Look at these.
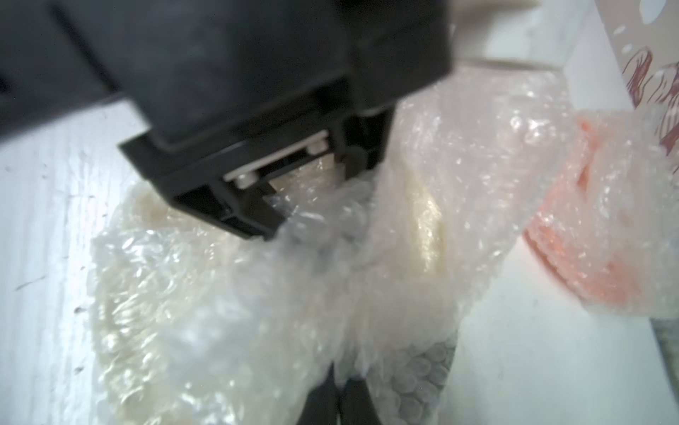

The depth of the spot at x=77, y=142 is 4.0 inches.
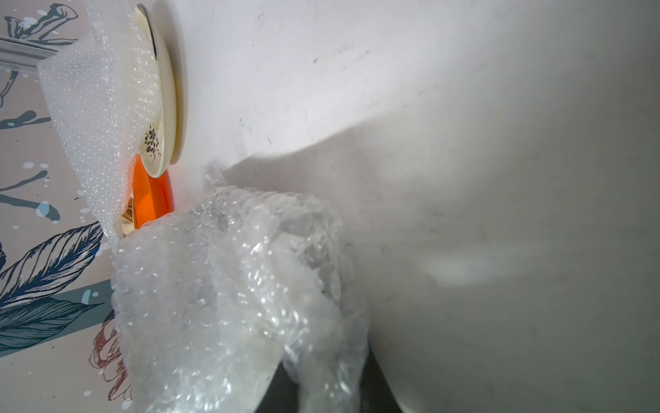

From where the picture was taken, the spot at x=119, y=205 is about 13.0 inches away.
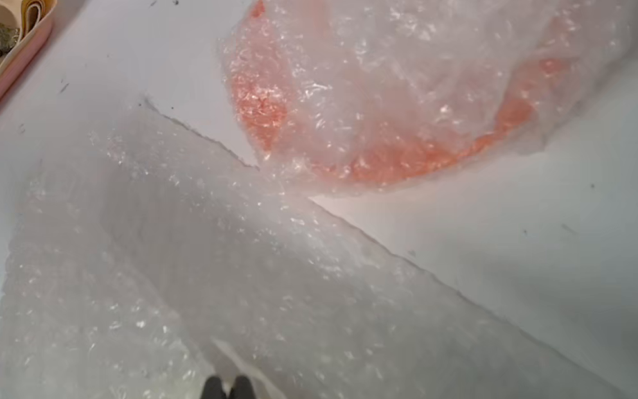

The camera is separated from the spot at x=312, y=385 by 7.0 inches.
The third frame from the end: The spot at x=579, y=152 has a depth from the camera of 6.8 inches.
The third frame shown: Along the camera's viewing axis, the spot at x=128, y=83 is 11.1 inches out.
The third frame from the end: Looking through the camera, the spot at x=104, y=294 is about 3.7 inches away.
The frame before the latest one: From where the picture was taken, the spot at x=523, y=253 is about 2.2 inches away.
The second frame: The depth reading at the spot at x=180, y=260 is 5.2 inches.
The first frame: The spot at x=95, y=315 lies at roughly 3.6 inches from the camera.
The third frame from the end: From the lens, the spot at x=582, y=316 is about 7.4 inches away.
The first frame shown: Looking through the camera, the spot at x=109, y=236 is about 3.9 inches away.
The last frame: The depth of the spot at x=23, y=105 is 12.2 inches.
